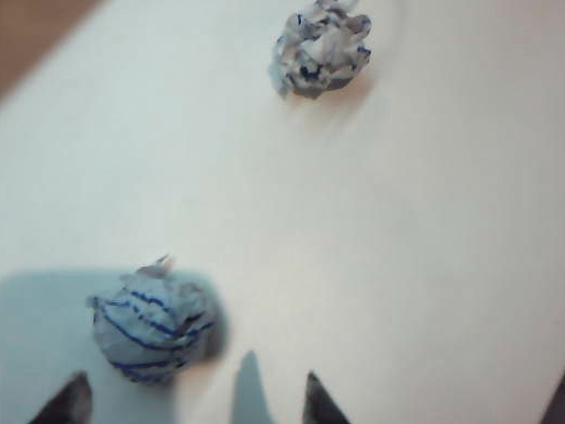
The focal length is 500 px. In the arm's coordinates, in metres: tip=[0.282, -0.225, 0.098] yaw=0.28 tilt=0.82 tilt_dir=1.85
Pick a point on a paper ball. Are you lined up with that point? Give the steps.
Paper ball: at (150, 322)
Spot straight below the gripper: (212, 379)
Error right in the picture ≈ -0.016 m
Error up in the picture ≈ 0.015 m
Picture right, in the arm's axes = (cos(yaw), sin(yaw)) = (cos(0.28), sin(0.28)) = (0.961, 0.276)
Picture up, in the arm's axes = (-sin(yaw), cos(yaw)) = (-0.276, 0.961)
Move = error right × picture right + error up × picture up = -0.016 × (0.961, 0.276) + 0.015 × (-0.276, 0.961) = (-0.020, 0.010) m
New position = tip + move = (0.282, -0.225) + (-0.020, 0.010) = (0.262, -0.215) m
Distance to move = √((-0.020)² + 0.010²) = 0.022 m
Lined up (within 0.02 m)? 0.022 ≥ 0.02, so no
